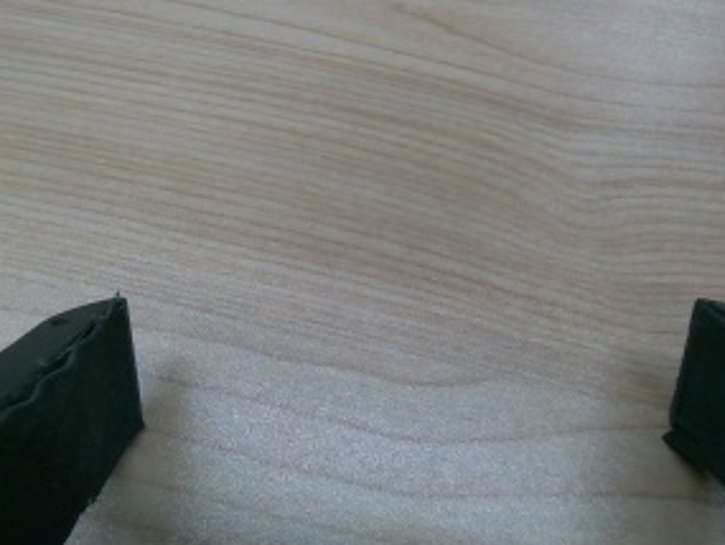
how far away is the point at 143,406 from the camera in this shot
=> Roughly 9.6 centimeters
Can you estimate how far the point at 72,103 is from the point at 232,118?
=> Roughly 3.9 centimeters
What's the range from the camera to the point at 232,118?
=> Roughly 12.7 centimeters
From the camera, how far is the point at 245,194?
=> Roughly 11.7 centimeters
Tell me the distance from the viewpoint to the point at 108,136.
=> Roughly 12.4 centimeters
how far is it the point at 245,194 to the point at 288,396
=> Roughly 4.5 centimeters
